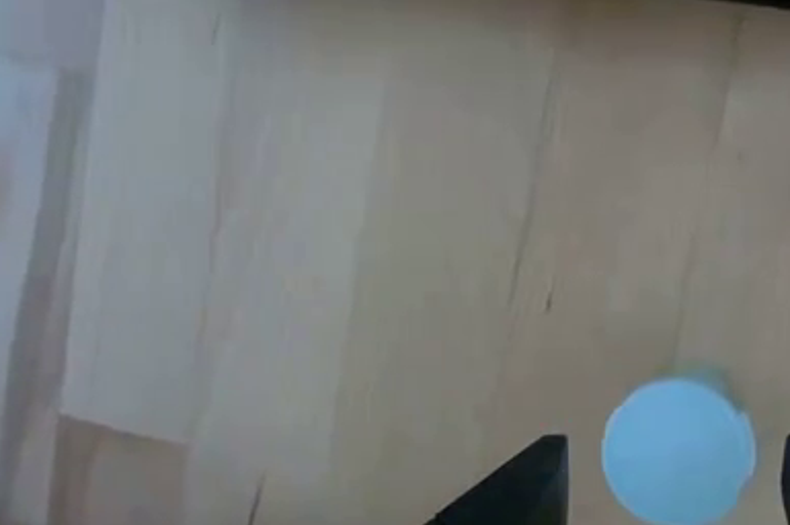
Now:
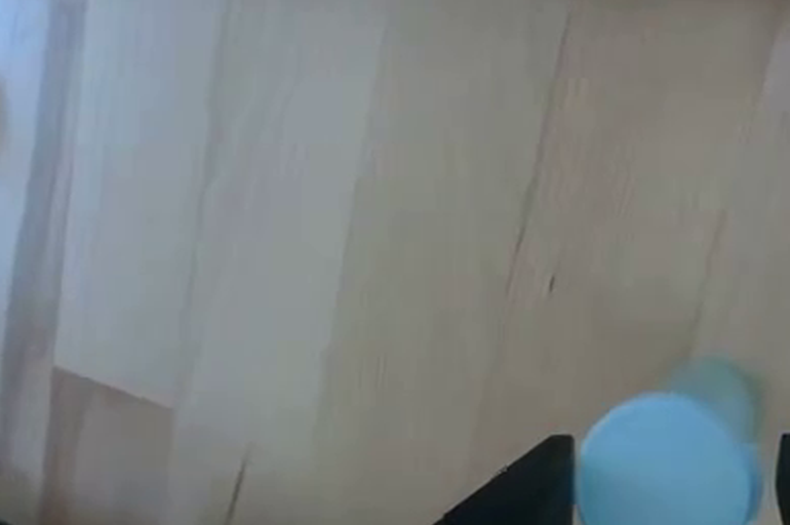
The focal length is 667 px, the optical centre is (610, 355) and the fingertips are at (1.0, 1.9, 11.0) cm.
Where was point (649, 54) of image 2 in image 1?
[622, 106]
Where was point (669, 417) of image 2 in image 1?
[679, 397]
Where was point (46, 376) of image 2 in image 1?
[51, 425]
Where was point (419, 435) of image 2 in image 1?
[428, 448]
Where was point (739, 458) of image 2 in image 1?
[740, 427]
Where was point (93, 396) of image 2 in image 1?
[102, 441]
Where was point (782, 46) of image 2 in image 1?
[734, 98]
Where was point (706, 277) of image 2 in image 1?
[684, 291]
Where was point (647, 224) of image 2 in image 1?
[630, 249]
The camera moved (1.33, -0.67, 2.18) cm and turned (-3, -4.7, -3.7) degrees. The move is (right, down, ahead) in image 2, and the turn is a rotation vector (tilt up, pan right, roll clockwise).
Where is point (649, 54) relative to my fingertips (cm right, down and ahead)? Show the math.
Match in image 1: (622, 106)
Lens distortion: small
Corrected for the turn = (622, 106) rotated by (3, 4.7, 3.7) degrees = (695, 67)
Parallax in x = 695 - 649 = 46 px
Pixels from centre = 695 - 610 = 85 px
Depth = (focal length * move right - pixels from centre * move ahead) / parallax = (667 * 1.33 - 85 * 2.18) / 46 = (887.11 - 185.3) / 46 = 701.81 / 46 = 15.3 cm
Right of the camera = (x - centre x) * depth / focal length = (649 - 610) * 15.3 / 667 = 0.9 cm
Down from the camera = (y - centre y) * depth / focal length = (54 - 355) * 15.3 / 667 = -6.9 cm
From the fingertips = (right, down, depth) - fingertips = (0.9, -6.9, 15.3) - (1.0, 1.9, 11.0) = (-0.1, -8.8, 4.3) cm
Is that point where the fingertips would close? no
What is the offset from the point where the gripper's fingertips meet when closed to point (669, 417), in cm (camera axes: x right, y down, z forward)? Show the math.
Match in image 1: (679, 397)
Lens distortion: small
Corrected for the turn = (679, 397) rotated by (3, 4.7, 3.7) degrees = (733, 368)
Parallax in x = 733 - 669 = 64 px
Pixels from centre = 733 - 610 = 123 px
Depth = (focal length * move right - pixels from centre * move ahead) / parallax = (667 * 1.33 - 123 * 2.18) / 64 = (887.11 - 268.14) / 64 = 618.97 / 64 = 9.7 cm
Right of the camera = (x - centre x) * depth / focal length = (669 - 610) * 9.7 / 667 = 0.9 cm
Down from the camera = (y - centre y) * depth / focal length = (417 - 355) * 9.7 / 667 = 0.9 cm
From the fingertips = (right, down, depth) - fingertips = (0.9, 0.9, 9.7) - (1.0, 1.9, 11.0) = (-0.1, -1.0, -1.3) cm
Is that point where the fingertips would close? maybe
